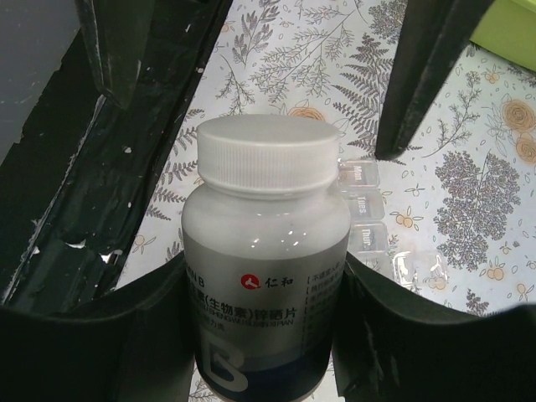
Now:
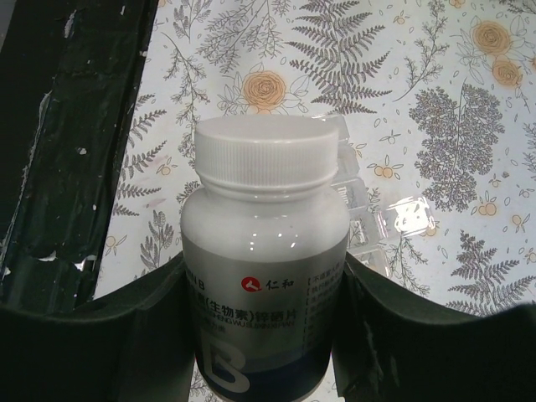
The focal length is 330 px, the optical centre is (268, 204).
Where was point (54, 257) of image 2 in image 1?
[83, 245]
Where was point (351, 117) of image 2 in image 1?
[382, 165]
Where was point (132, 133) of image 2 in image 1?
[177, 142]
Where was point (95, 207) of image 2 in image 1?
[130, 204]
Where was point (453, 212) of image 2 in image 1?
[463, 270]
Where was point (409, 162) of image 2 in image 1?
[428, 216]
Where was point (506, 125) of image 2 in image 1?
[522, 198]
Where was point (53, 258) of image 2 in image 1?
[81, 246]
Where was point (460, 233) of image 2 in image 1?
[467, 291]
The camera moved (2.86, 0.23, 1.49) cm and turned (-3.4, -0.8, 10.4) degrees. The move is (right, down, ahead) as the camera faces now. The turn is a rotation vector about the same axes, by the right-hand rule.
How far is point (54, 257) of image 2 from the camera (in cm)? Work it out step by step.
In image 1: (83, 245)
Lens distortion: small
Without the rotation = (83, 245) rotated by (3.4, 0.8, -10.4) degrees = (99, 257)
Parallax in x = 99 − 54 = 45 px
Pixels from centre = 99 − 268 = -169 px
Depth = (focal length × move right − pixels from centre × move ahead) / parallax = (330 × 2.86 − (-169) × 1.49) / 45 = (943.8 − (-251.81)) / 45 = 1195.61 / 45 = 26.6 cm
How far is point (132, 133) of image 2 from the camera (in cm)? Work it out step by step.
In image 1: (177, 142)
Lens distortion: small
Without the rotation = (177, 142) rotated by (3.4, 0.8, -10.4) degrees = (169, 139)
Parallax in x = 169 − 132 = 37 px
Pixels from centre = 169 − 268 = -99 px
Depth = (focal length × move right − pixels from centre × move ahead) / parallax = (330 × 2.86 − (-99) × 1.49) / 37 = (943.8 − (-147.51)) / 37 = 1091.31 / 37 = 29.5 cm
